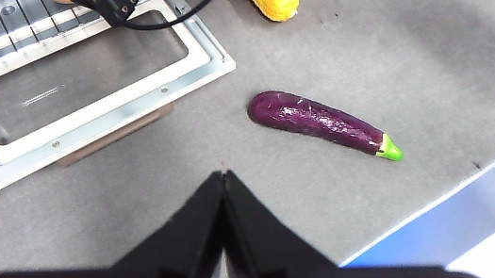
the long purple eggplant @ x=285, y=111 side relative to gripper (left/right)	right
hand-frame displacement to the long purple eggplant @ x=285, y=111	right: 0.068 m, down: 0.105 m, forward: 0.325 m
